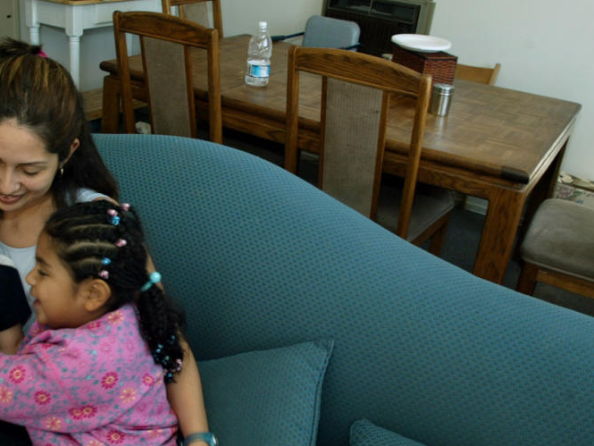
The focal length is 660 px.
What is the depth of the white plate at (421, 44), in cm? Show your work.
Opposite edges: (391, 39), (451, 46)
Physical size ~ 22.1 cm
Size in the image = sqrt((451 - 391)**2 + (46 - 39)**2) = 60 px
Depth = focal length * physical size / size in the image = 660 * 22.1 / 60 = 243.1 cm
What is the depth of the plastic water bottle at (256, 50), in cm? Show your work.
Opposite edges: (263, 21), (256, 86)
Physical size ~ 25.8 cm
Size in the image = sqrt((263 - 256)**2 + (86 - 21)**2) = 65 px
Depth = focal length * physical size / size in the image = 660 * 25.8 / 65 = 262.0 cm
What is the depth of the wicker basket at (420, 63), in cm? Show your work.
Opposite edges: (391, 59), (456, 70)
Physical size ~ 23.6 cm
Size in the image = sqrt((456 - 391)**2 + (70 - 59)**2) = 66 px
Depth = focal length * physical size / size in the image = 660 * 23.6 / 66 = 236.0 cm
